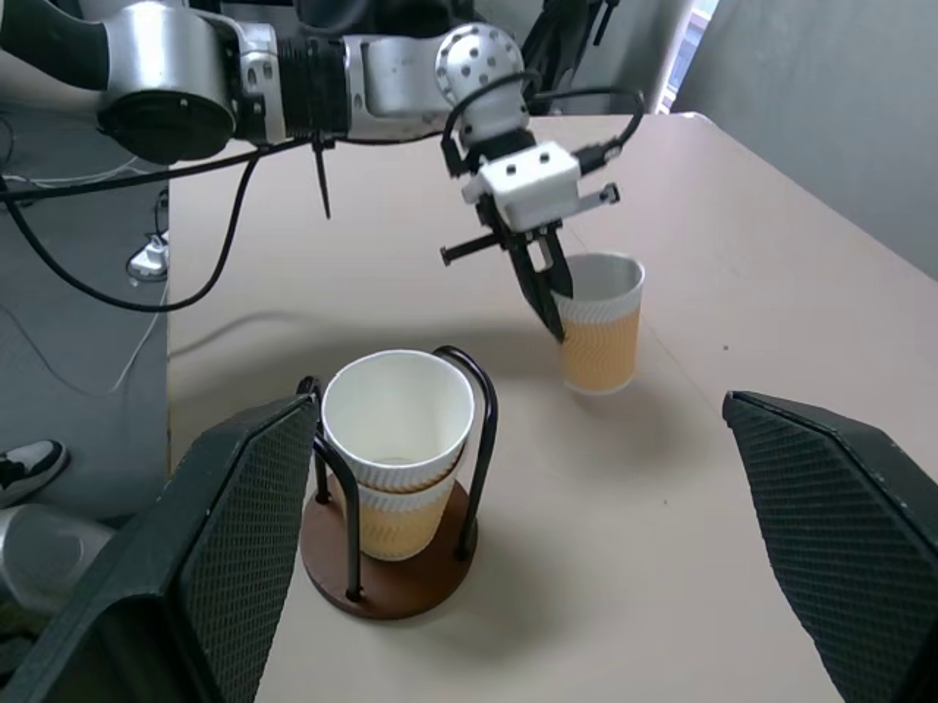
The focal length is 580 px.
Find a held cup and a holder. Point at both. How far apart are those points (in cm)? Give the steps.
Held cup: pixel (600, 321), depth: about 38.0 cm
Holder: pixel (399, 589), depth: about 31.8 cm
Offset in the image plane: about 19.7 cm
Depth offset = 38.0 - 31.8 = 6.2 cm
Straight-line distance = sqrt(offset in the image plane^2 + depth offset^2) = sqrt(19.7^2 + 6.2^2) = 20.7 cm
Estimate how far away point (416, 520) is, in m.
0.29
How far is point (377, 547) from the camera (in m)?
0.32
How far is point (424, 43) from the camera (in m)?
0.36
